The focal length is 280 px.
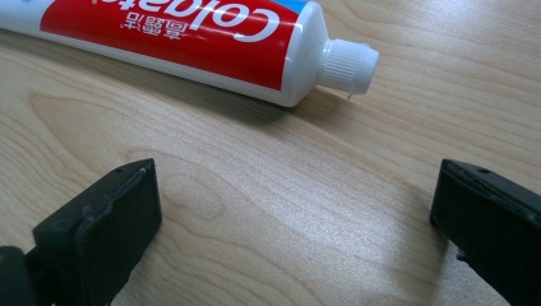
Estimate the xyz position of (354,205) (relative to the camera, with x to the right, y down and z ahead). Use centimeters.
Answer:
(3.1, 1.9, 10.0)

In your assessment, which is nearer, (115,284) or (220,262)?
(115,284)

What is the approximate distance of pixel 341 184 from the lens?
103 mm

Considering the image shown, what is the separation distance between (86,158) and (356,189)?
0.347 ft

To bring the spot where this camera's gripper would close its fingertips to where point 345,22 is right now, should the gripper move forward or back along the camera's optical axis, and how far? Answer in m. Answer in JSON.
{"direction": "forward", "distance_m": 0.029}

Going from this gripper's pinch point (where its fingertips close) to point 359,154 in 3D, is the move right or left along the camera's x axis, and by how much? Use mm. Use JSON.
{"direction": "right", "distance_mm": 26}

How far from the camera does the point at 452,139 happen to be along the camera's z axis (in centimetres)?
11.1

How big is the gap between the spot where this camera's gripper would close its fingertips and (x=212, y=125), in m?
0.04

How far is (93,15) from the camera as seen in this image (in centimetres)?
10.7

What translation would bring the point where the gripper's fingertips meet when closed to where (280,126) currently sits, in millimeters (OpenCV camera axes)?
(-5, -19, 2)

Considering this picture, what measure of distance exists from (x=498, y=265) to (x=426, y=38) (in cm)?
11.2

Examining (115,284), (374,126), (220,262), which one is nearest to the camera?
(115,284)

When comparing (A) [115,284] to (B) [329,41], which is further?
(B) [329,41]

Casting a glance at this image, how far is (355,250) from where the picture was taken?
9.3 centimetres

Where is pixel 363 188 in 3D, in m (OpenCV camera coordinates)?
(0.035, 0.013, 0.102)

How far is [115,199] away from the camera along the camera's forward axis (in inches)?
2.52

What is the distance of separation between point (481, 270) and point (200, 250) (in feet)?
0.26

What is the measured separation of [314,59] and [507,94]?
0.09 meters

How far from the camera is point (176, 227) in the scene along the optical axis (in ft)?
0.32

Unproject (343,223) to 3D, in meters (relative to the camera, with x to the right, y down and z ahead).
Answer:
(0.026, 0.025, 0.097)

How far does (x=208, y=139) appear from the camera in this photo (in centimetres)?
11.2

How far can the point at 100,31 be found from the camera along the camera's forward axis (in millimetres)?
108

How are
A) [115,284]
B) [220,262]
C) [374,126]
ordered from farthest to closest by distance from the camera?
[374,126], [220,262], [115,284]

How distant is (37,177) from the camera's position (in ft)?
0.35

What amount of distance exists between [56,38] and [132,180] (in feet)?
0.31

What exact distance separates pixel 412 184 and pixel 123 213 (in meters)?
0.10

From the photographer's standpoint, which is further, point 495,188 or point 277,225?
point 277,225
